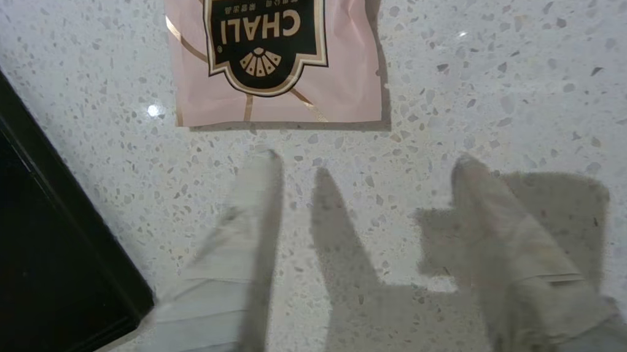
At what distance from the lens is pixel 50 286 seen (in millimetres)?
218

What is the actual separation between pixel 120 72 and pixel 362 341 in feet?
0.503

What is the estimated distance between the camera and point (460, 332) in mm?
146

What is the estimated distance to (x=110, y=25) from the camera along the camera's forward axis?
6.73 inches

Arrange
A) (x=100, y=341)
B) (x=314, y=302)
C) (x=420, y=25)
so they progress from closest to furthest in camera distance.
(x=420, y=25)
(x=314, y=302)
(x=100, y=341)

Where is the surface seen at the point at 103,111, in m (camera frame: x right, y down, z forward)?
(-0.094, -0.029, 0.184)

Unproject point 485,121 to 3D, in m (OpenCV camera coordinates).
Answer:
(0.058, -0.018, 0.132)

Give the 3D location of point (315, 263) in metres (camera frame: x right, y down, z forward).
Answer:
(0.001, 0.036, 0.162)

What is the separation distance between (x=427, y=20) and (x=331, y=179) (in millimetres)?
65

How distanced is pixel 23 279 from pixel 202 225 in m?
0.128

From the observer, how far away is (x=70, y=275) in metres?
0.208

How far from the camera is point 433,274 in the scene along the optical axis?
0.486ft

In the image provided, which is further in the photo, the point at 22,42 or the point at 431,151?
the point at 22,42

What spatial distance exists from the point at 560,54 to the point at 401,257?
0.286ft

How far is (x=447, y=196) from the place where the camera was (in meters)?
0.140

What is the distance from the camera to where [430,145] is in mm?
139

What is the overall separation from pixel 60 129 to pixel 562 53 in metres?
0.212

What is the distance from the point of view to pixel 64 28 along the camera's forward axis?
17.9cm

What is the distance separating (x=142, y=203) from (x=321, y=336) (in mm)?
102

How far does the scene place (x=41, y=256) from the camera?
0.214 m

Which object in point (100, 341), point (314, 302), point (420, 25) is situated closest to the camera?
point (420, 25)

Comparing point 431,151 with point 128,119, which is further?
point 128,119

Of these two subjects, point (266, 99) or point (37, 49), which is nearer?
point (266, 99)
